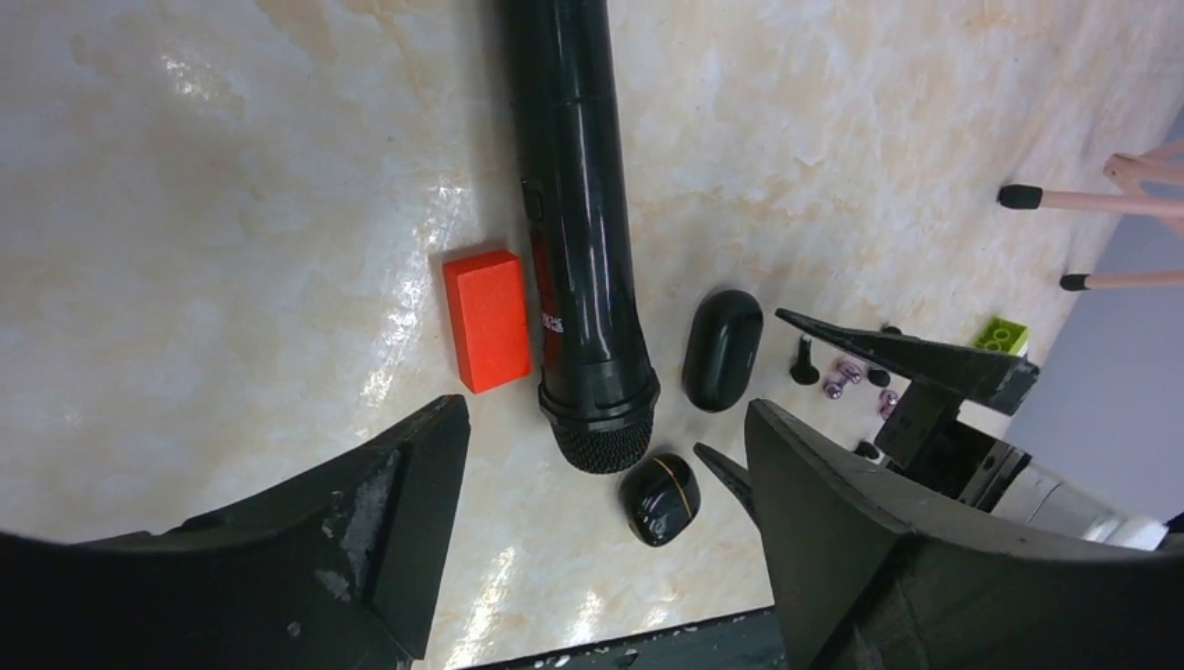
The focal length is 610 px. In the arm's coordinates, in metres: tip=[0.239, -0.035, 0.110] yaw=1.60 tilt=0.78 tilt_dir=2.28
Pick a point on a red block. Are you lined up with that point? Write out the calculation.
Red block: at (482, 278)
Going straight down, the gripper lands at: (446, 306)
Gap right in the image ~ 0.011 m
Gap up in the image ~ 0.010 m
Image right, in the arm's axes = (cos(yaw), sin(yaw)) = (cos(1.60), sin(1.60)) = (-0.029, 1.000)
Image up, in the arm's axes = (-sin(yaw), cos(yaw)) = (-1.000, -0.029)
Move = gap right * image right + gap up * image up = 0.011 * (-0.029, 1.000) + 0.010 * (-1.000, -0.029) = (-0.010, 0.011) m
New position = tip + move = (0.239, -0.035) + (-0.010, 0.011) = (0.229, -0.024) m
Length of the move = sqrt((-0.010)**2 + 0.011**2) = 0.015 m
Lined up (within 0.02 m)? 0.015 < 0.02, so yes
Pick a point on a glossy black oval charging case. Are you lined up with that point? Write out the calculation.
Glossy black oval charging case: at (729, 320)
Going straight down, the gripper lands at: (446, 306)
Gap right in the image ~ 0.139 m
Gap up in the image ~ -0.035 m
Image right, in the arm's axes = (cos(yaw), sin(yaw)) = (cos(1.60), sin(1.60)) = (-0.029, 1.000)
Image up, in the arm's axes = (-sin(yaw), cos(yaw)) = (-1.000, -0.029)
Move = gap right * image right + gap up * image up = 0.139 * (-0.029, 1.000) + (-0.035) * (-1.000, -0.029) = (0.031, 0.140) m
New position = tip + move = (0.239, -0.035) + (0.031, 0.140) = (0.270, 0.105) m
Length of the move = sqrt(0.031**2 + 0.140**2) = 0.143 m
Lined up (within 0.02 m)? 0.143 >= 0.02, so no
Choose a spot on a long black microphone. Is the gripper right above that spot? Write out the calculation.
Long black microphone: at (598, 390)
Going straight down, the gripper lands at: (446, 306)
Gap right in the image ~ 0.043 m
Gap up in the image ~ -0.034 m
Image right, in the arm's axes = (cos(yaw), sin(yaw)) = (cos(1.60), sin(1.60)) = (-0.029, 1.000)
Image up, in the arm's axes = (-sin(yaw), cos(yaw)) = (-1.000, -0.029)
Move = gap right * image right + gap up * image up = 0.043 * (-0.029, 1.000) + (-0.034) * (-1.000, -0.029) = (0.033, 0.044) m
New position = tip + move = (0.239, -0.035) + (0.033, 0.044) = (0.272, 0.009) m
Length of the move = sqrt(0.033**2 + 0.044**2) = 0.055 m
Lined up (within 0.02 m)? 0.055 >= 0.02, so no
